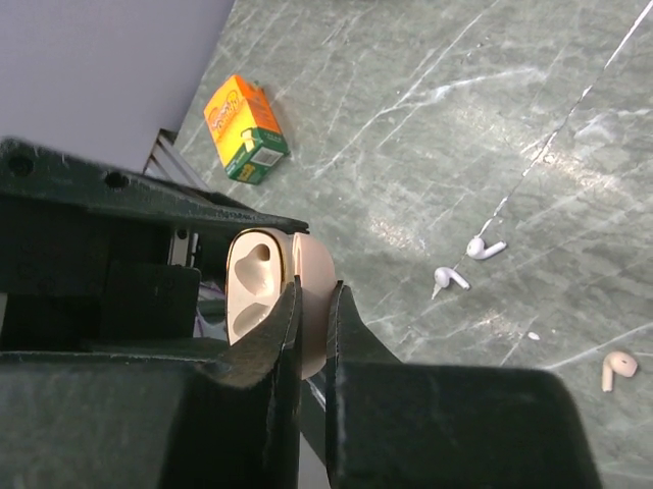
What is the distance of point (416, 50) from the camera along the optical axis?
401mm

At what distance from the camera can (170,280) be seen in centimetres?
21.0

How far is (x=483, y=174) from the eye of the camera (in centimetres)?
35.2

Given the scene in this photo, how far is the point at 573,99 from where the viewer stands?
1.026 ft

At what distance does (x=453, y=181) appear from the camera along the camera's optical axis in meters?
0.37

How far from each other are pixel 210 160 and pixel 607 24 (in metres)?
0.50

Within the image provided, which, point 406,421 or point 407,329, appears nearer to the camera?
point 406,421

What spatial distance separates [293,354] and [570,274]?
0.962ft

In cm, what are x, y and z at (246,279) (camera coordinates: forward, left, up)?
(15.2, 3.3, -1.4)

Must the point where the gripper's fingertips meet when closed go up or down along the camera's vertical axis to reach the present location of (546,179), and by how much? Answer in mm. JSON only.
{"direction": "up", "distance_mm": 69}

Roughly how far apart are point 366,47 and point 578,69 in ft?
0.71

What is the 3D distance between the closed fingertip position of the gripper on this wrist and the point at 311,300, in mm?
18

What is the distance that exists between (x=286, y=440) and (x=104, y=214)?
145 mm

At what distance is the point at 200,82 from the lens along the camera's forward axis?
0.64 m

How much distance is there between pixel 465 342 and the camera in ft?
1.15

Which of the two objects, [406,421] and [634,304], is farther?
[634,304]

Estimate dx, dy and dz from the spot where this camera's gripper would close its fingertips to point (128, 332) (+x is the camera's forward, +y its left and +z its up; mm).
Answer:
(46, 95, -26)

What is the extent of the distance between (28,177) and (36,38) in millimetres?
497

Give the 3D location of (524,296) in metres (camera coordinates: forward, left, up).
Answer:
(0.324, -0.155, -0.044)

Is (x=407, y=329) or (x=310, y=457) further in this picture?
(x=407, y=329)

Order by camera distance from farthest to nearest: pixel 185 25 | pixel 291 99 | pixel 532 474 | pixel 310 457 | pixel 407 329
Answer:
pixel 185 25, pixel 291 99, pixel 407 329, pixel 310 457, pixel 532 474

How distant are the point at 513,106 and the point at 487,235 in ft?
0.37

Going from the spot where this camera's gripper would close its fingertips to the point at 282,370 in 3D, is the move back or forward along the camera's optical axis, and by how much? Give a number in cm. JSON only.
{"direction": "back", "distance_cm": 7.7}

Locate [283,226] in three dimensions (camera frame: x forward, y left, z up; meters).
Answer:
(0.171, 0.021, 0.007)

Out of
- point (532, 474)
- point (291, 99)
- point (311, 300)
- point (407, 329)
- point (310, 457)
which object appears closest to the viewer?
point (532, 474)

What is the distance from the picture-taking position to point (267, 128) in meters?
0.49

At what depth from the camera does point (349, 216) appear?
1.436 ft
